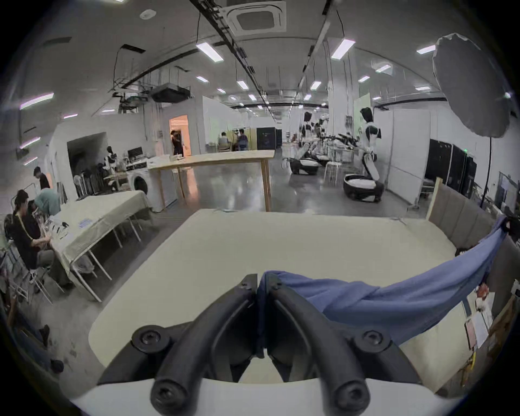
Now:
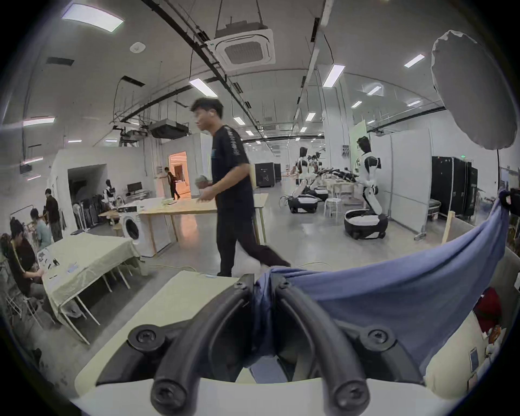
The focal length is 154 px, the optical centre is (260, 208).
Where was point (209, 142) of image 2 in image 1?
[211, 105]
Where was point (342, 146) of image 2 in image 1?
[345, 117]
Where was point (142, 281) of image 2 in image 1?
[152, 233]
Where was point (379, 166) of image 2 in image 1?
[379, 136]
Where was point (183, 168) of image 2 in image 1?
[182, 133]
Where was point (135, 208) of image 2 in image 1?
[144, 164]
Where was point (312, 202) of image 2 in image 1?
[313, 164]
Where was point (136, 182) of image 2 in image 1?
[136, 147]
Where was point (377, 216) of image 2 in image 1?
[374, 181]
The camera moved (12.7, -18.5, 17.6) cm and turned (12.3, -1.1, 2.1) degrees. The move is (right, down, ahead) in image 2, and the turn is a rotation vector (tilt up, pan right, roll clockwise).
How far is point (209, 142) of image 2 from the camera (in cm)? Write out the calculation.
Same point in image 1: (211, 105)
Lens distortion: too large to triangulate
Depth ≈ 678.4 cm
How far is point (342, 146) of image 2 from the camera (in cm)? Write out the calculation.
Same point in image 1: (345, 117)
Lens distortion: too large to triangulate
Depth ≈ 477.0 cm
